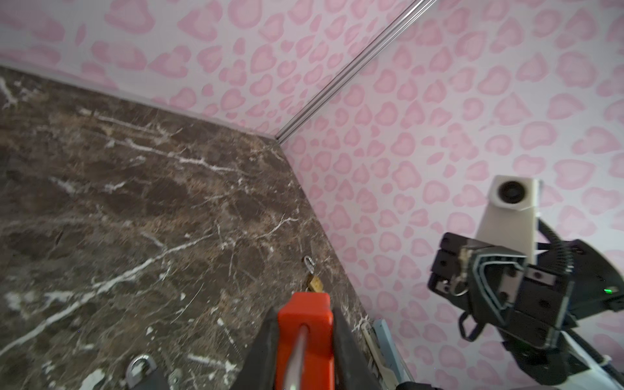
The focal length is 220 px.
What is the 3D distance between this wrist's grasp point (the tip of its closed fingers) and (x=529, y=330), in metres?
0.222

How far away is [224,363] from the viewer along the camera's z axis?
311mm

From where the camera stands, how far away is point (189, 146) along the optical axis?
0.464m

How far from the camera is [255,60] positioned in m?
0.531

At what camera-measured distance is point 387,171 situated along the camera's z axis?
2.403ft

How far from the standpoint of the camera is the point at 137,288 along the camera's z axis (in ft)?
0.905

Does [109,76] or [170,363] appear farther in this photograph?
[109,76]

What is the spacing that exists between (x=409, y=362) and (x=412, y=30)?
100.4cm

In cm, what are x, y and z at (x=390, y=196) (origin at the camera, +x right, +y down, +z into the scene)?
(29.3, 0.6, 73.3)

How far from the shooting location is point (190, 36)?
40.9cm

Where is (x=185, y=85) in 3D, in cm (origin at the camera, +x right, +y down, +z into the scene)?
(-26.4, -22.8, 48.8)

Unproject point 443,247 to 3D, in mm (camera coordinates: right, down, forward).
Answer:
(164, 57, 255)

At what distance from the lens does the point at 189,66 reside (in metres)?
0.458

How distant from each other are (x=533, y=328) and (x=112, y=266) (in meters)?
0.438

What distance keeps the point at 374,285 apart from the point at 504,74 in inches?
27.25

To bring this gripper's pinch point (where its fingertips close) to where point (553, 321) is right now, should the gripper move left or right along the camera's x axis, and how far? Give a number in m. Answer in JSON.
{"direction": "right", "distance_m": 0.212}

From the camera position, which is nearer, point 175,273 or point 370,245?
point 175,273

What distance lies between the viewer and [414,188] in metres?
0.700

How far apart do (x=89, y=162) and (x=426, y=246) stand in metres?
0.817

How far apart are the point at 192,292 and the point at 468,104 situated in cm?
79.9

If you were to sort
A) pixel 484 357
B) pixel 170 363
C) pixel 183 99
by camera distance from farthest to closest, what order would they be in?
pixel 484 357
pixel 183 99
pixel 170 363

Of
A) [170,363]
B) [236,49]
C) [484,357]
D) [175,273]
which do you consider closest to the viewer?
[170,363]

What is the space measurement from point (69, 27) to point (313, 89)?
583 mm

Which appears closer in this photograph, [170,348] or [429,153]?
[170,348]

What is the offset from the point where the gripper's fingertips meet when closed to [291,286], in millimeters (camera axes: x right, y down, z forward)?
(-27, 143, 398)

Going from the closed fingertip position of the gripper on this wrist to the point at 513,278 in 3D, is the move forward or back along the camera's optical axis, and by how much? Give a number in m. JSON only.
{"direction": "forward", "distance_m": 0.106}

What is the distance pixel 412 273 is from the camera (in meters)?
0.715
